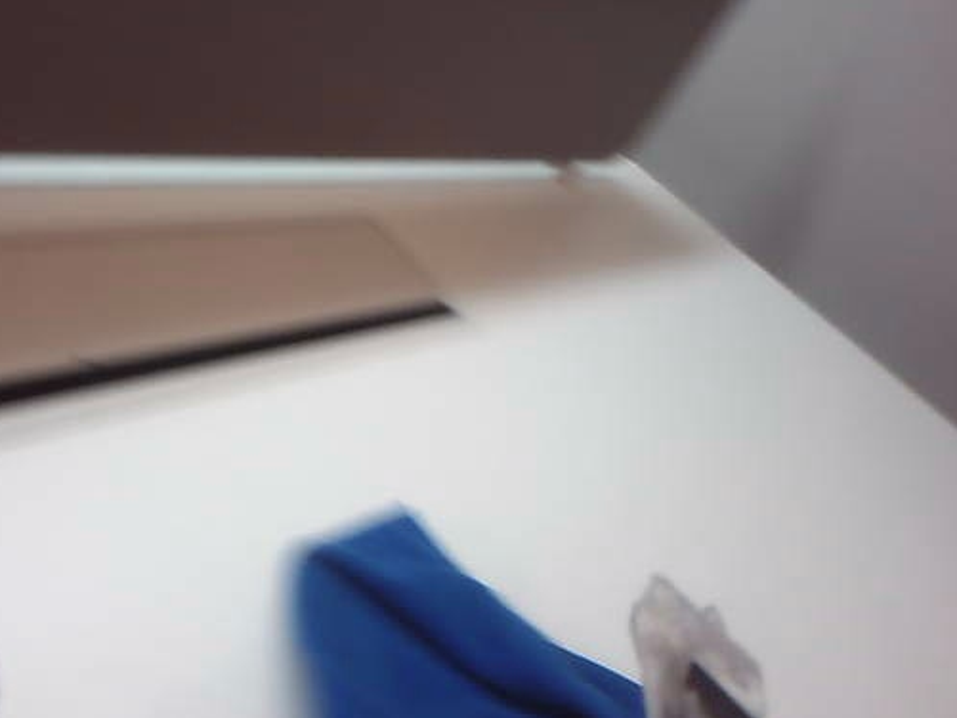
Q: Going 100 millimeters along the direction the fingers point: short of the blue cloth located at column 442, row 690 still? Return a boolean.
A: true
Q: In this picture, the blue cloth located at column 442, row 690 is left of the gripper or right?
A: right
